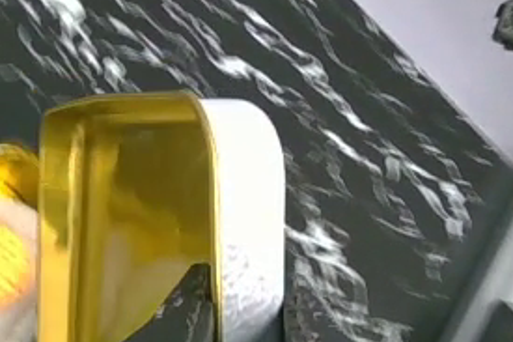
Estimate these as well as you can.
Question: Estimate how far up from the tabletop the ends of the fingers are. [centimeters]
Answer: about 28.4 cm

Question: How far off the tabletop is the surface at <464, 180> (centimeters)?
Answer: about 0.0 cm

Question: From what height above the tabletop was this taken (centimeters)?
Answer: about 40.7 cm

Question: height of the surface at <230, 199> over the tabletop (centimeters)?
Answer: about 31.3 cm

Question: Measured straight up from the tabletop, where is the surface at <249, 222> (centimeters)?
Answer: about 31.2 cm

